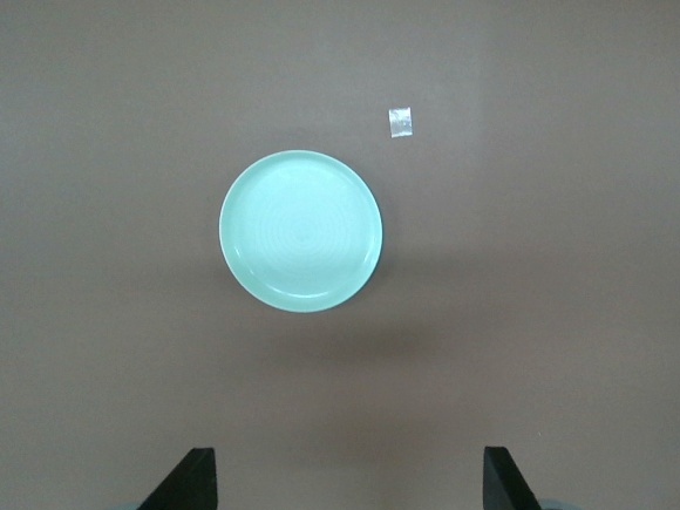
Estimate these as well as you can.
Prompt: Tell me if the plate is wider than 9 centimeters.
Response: Yes

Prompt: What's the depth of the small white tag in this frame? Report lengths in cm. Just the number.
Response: 50.8

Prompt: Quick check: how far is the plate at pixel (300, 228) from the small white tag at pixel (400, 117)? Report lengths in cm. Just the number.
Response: 16.9

